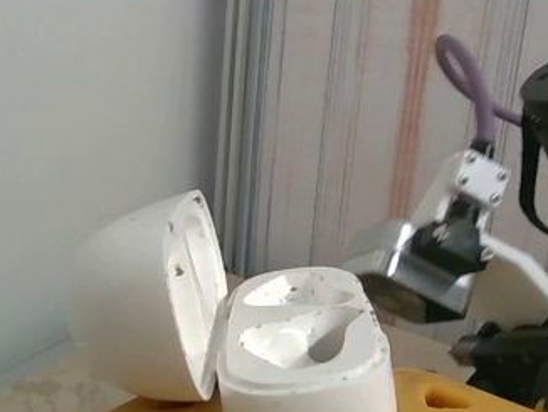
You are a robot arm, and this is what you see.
Which is the closer of the two, the surface at (116, 375) or the surface at (234, 86)?

The surface at (116, 375).

Seen from the camera, which is farther off, the surface at (261, 66) or the surface at (395, 239)?

The surface at (261, 66).

i need the depth for the surface at (137, 353)
Round it. Don't use digits.

Seven centimetres.

How far does the camera sit from the surface at (315, 96)? Round it. Don't use digits.

Eighty-eight centimetres.

Can you estimate how far the surface at (395, 239) is from the surface at (187, 143)? Round it. Don't use digits.

Seventy-six centimetres.

Guess how far the surface at (187, 143) is from the lens. Round it. Don't use digits.

Ninety-seven centimetres.

How far are the surface at (261, 66) and the surface at (116, 375) from each other? Round it. Don't use digits.

Eighty-six centimetres.

